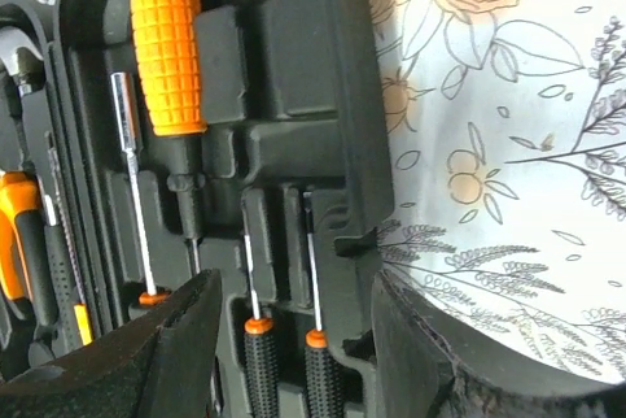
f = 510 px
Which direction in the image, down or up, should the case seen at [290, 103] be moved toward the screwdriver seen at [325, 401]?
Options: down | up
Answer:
down
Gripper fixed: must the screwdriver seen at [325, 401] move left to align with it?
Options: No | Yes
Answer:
Yes
